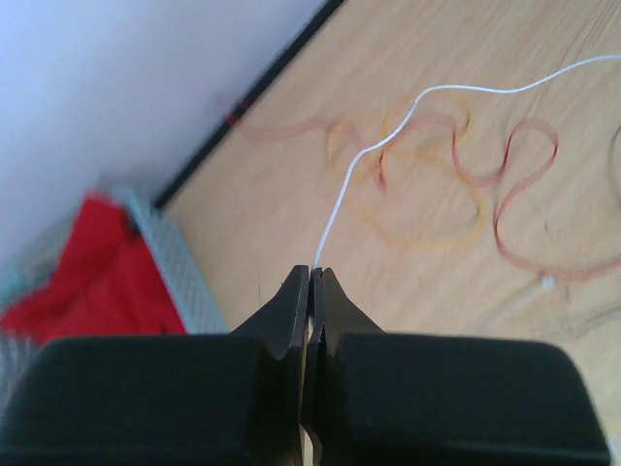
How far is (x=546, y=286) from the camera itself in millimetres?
317

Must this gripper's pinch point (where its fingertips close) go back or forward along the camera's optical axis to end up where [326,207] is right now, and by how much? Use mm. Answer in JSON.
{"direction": "forward", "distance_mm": 241}

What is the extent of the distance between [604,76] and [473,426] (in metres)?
0.435

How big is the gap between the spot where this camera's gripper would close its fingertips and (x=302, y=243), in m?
0.239

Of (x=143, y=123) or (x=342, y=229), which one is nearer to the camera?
(x=342, y=229)

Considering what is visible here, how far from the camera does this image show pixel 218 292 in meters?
0.402

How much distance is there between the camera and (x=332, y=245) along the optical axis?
1.245 feet

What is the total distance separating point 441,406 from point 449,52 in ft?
1.426

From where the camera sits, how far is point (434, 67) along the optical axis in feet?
1.288

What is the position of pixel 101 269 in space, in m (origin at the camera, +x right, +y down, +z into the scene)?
(-0.213, 0.038, 0.388)

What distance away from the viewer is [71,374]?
0.033 m

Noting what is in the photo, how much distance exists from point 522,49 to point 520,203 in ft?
0.522

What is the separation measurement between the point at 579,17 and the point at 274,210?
0.351m

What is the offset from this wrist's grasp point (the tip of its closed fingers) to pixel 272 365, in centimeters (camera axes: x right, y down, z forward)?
(0.2, -0.3, -10.7)

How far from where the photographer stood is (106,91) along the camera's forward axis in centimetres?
36.0

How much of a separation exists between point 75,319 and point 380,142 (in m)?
0.352

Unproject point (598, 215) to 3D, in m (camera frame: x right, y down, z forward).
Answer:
(0.246, -0.015, 0.318)

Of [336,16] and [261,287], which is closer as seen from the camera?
[261,287]

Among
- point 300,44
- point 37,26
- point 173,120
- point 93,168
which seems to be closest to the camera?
point 37,26

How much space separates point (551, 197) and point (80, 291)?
18.52 inches

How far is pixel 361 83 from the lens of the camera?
0.412 meters

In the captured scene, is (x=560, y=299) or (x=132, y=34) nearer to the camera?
(x=560, y=299)

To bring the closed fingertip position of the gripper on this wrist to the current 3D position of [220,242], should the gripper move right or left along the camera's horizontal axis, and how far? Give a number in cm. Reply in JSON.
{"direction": "left", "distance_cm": 9.0}

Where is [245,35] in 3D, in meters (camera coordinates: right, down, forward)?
(-0.073, -0.226, 0.434)

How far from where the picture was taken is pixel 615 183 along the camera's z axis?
32.0cm

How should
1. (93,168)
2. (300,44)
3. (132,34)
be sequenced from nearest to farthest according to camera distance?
(132,34) → (93,168) → (300,44)

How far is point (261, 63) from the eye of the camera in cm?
47.7
